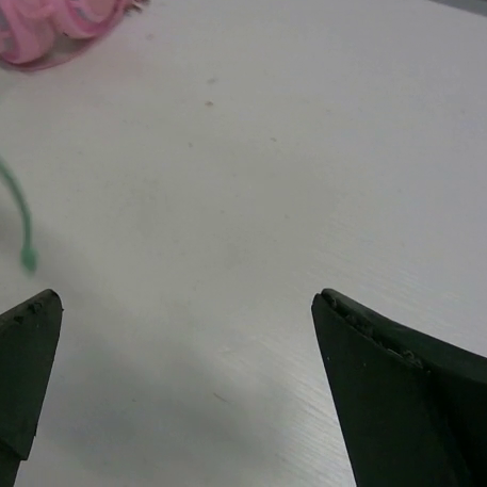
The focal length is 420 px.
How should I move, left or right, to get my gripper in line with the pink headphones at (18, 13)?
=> left
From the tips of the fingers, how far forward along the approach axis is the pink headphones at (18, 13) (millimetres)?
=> That'd be 297 mm.
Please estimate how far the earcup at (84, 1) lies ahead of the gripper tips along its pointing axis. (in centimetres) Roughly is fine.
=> Around 33 cm to go.
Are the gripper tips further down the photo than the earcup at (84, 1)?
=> Yes.
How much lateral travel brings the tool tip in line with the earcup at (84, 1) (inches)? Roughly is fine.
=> It's 4 in left.
